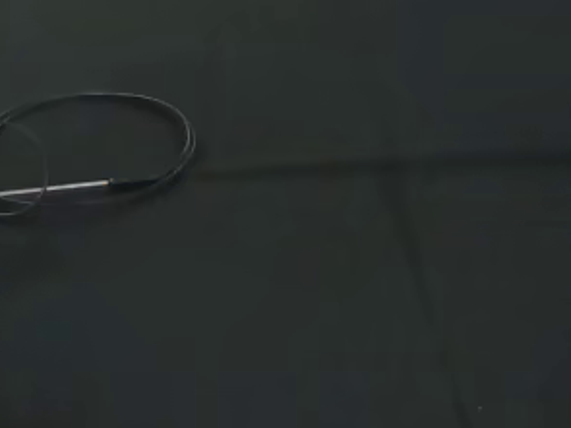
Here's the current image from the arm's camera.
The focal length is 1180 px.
Operator: Can you tell how far point 519,122 is from the camera? Roughly is fine.
Robot: ~84cm
Operator: Estimate the distance that separates point 521,107 and point 519,122. Roughly is fine.
Robot: ~2cm
Operator: How far from point 471,144 is point 213,384? Roughly is fine.
Robot: ~28cm
Operator: I want to know how far point 471,144 is from the camera. Roughly is fine.
Robot: ~82cm
Operator: Work out how far point 521,107 is from the camera's viewpoint. Roughly is fine.
Robot: ~86cm
Operator: Could you work out the distance between point 564,334 and point 444,260? Roughly is fine.
Robot: ~9cm
Operator: From the viewpoint of this shot, is point 262,310 under 120cm away?
Robot: yep
Operator: depth from camera for point 213,384
Roughly is fine.
Robot: ~65cm
